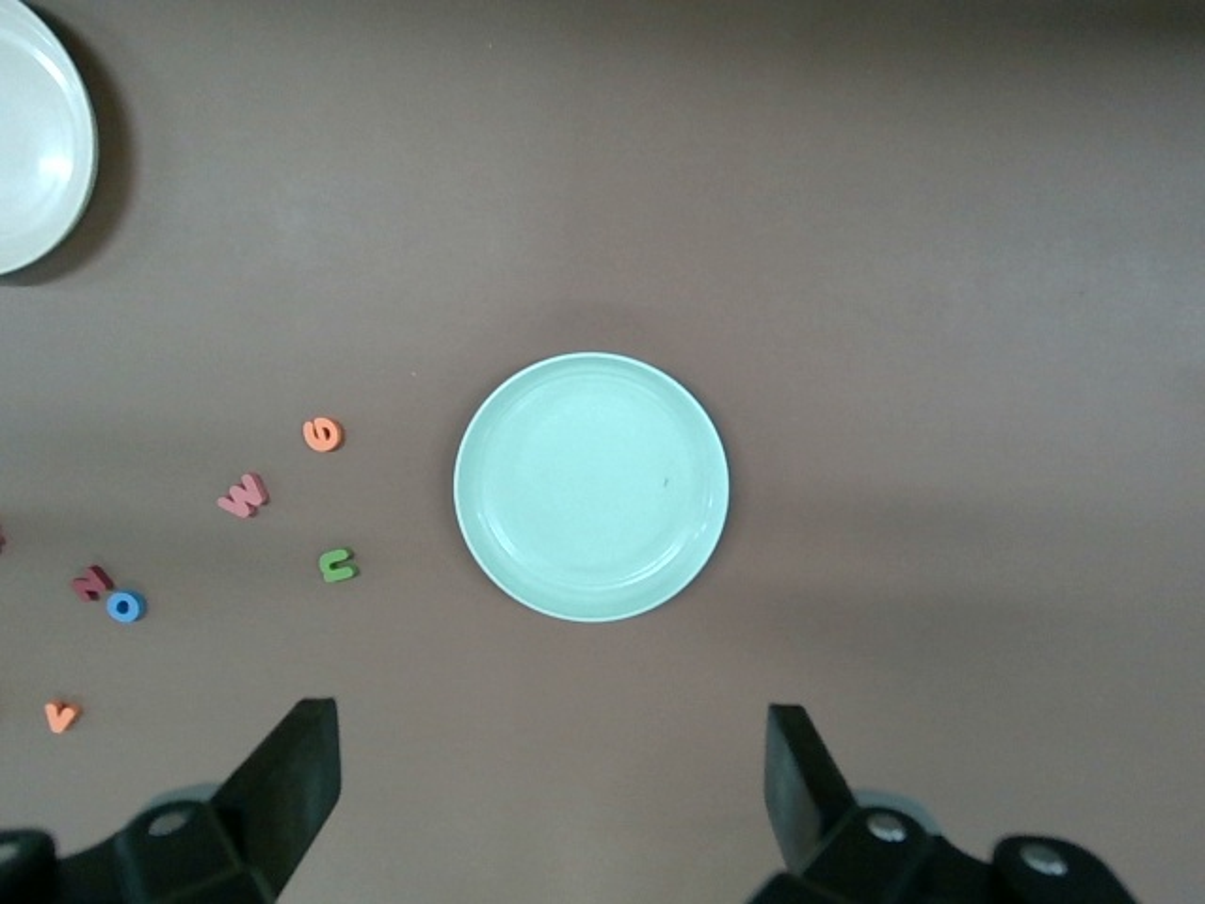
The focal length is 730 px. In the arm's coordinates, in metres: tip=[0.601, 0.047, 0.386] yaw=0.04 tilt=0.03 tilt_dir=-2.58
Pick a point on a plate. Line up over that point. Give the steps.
Plate: at (592, 466)
Going straight down, the gripper lands at: (601, 467)
Error right in the picture ≈ -0.007 m
Error up in the picture ≈ 0.001 m
Picture right, in the arm's axes = (cos(yaw), sin(yaw)) = (cos(0.04), sin(0.04)) = (0.999, 0.040)
Picture up, in the arm's axes = (-sin(yaw), cos(yaw)) = (-0.040, 0.999)
Move = error right · picture right + error up · picture up = -0.007 · (0.999, 0.040) + 0.001 · (-0.040, 0.999) = (-0.007, 0.001) m
Goal = tip + move = (0.601, 0.047) + (-0.007, 0.001) = (0.594, 0.048) m
Distance to move = √((-0.007)² + 0.001²) = 0.007 m
Already lined up (within 0.02 m)? 0.007 < 0.02, so yes
